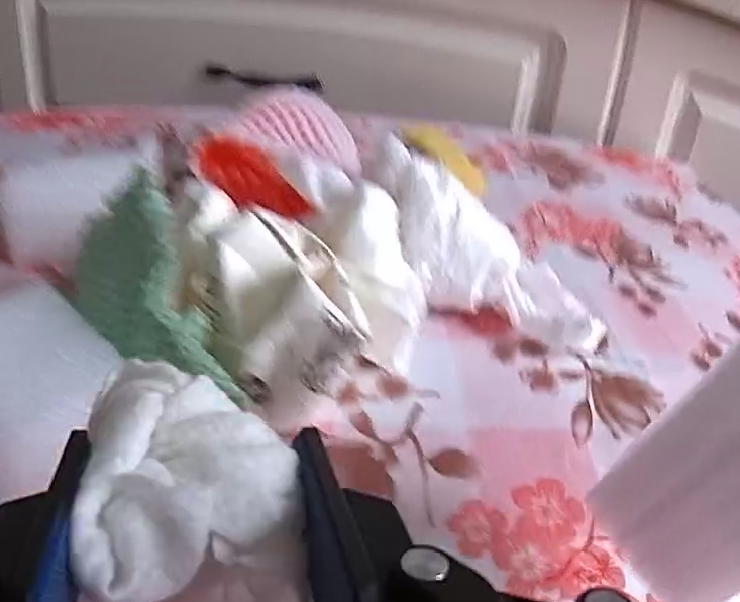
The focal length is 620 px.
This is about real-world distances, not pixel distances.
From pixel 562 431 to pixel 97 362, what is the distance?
0.637 feet

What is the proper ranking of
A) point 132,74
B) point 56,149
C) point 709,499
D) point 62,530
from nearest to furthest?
point 62,530, point 709,499, point 56,149, point 132,74

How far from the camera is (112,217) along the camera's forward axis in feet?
0.730

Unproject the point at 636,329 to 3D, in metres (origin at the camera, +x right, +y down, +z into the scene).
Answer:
(0.155, 0.016, 0.335)

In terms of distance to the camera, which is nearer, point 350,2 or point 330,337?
point 330,337

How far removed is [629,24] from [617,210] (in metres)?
0.215

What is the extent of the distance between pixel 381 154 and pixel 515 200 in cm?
17.2

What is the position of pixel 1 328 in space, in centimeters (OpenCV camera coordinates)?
(-12.5, 1.0, 18.7)

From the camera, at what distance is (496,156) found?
503 millimetres

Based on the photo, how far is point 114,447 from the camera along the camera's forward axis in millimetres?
94

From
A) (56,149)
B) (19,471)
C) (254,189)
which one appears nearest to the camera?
(19,471)

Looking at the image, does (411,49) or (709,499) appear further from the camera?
(411,49)

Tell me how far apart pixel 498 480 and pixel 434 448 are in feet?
0.096

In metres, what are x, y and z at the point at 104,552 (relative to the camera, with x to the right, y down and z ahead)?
(-0.039, 0.039, 0.083)

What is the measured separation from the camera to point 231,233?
9.04 inches

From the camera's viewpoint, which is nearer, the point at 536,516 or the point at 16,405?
the point at 16,405

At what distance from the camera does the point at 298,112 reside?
0.349 m

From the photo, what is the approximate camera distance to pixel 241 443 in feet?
0.348

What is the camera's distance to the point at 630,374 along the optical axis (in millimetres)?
303

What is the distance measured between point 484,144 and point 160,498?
480mm

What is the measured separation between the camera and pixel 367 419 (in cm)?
25.2

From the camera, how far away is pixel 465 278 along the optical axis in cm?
29.8

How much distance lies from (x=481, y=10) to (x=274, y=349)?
46.8 cm
